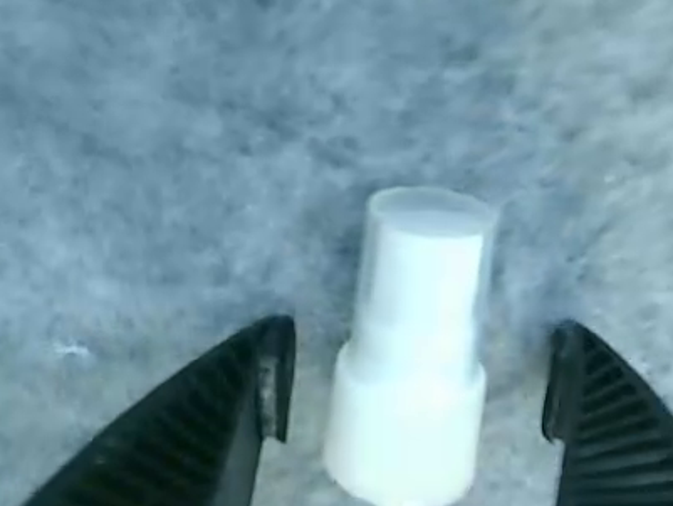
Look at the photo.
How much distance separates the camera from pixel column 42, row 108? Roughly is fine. About 11 cm.
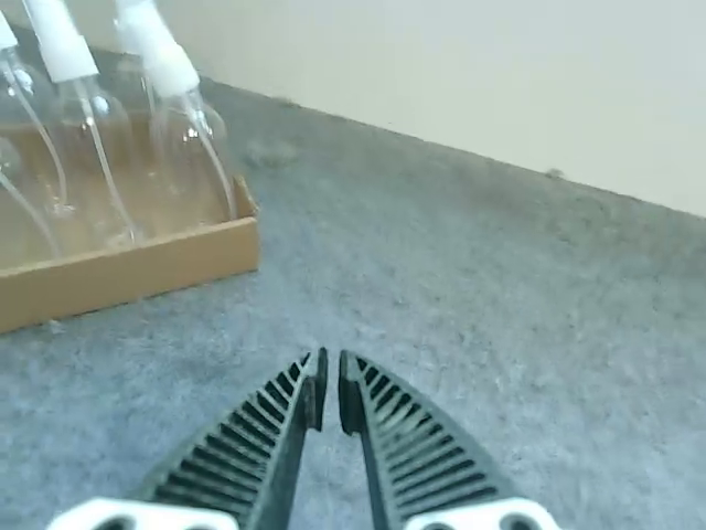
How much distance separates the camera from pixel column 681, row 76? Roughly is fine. About 36 cm.
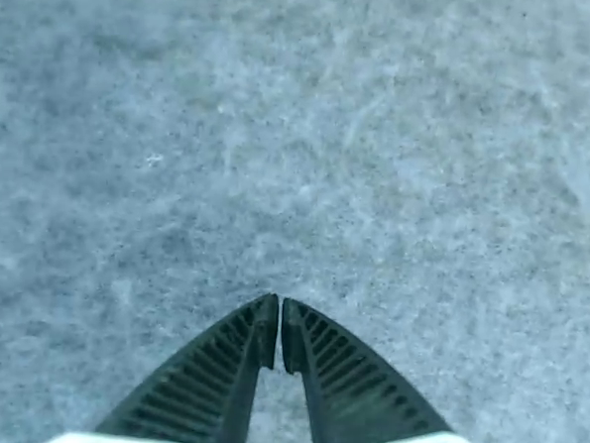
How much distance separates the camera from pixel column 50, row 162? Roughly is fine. About 14 cm.
